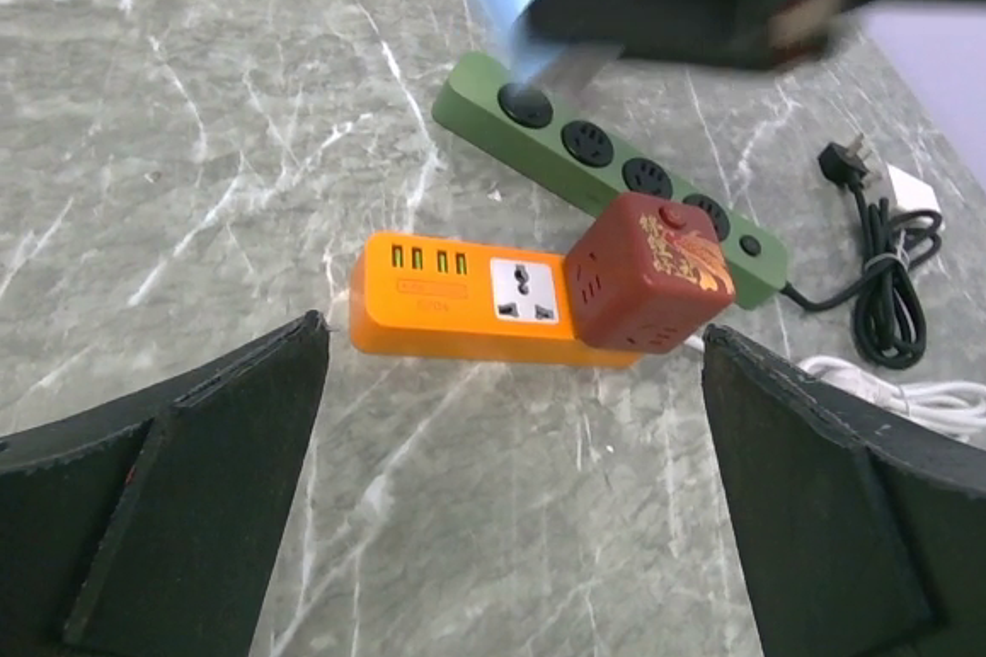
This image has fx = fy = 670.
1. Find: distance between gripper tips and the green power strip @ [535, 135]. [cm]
26.5
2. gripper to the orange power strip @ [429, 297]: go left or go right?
left
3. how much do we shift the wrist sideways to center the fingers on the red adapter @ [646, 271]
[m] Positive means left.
-0.051
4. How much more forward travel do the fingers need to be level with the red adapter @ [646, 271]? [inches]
3.9
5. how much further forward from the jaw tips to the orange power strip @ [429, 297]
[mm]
99
